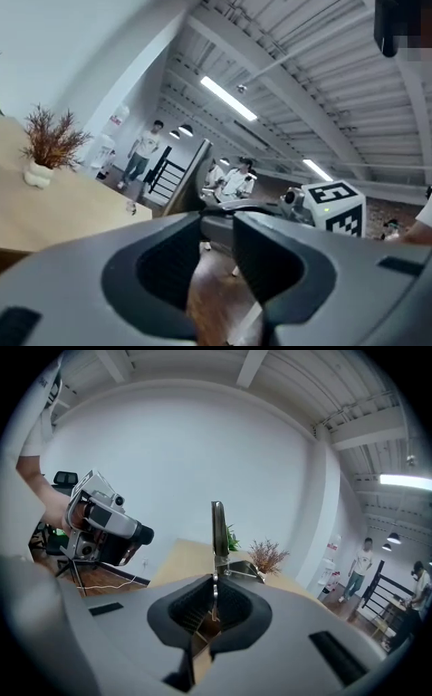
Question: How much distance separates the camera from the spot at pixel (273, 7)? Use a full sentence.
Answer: From the viewpoint of this photo, the spot at pixel (273, 7) is 1.18m away.

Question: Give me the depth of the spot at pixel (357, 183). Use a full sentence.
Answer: The distance from the camera to the spot at pixel (357, 183) is 3.60m.

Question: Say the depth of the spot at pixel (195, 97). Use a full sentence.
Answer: From the lens, the spot at pixel (195, 97) is about 4.00m away.

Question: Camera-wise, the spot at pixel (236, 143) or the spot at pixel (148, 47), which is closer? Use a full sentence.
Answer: The spot at pixel (236, 143) and the spot at pixel (148, 47) differ in depth, and the closer of them is the spot at pixel (148, 47).

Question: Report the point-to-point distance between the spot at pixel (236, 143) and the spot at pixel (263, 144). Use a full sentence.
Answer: The direct distance between the spot at pixel (236, 143) and the spot at pixel (263, 144) works out to 0.76m.

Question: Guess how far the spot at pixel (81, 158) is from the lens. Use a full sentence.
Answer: From the viewpoint of this photo, the spot at pixel (81, 158) is 1.49m away.

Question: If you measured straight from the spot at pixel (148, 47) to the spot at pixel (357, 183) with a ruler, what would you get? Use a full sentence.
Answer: Between the spot at pixel (148, 47) and the spot at pixel (357, 183), the distance is 5.09m.

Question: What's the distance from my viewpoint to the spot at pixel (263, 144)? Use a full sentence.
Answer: Judging by eye, the spot at pixel (263, 144) is 4.60m from the camera.

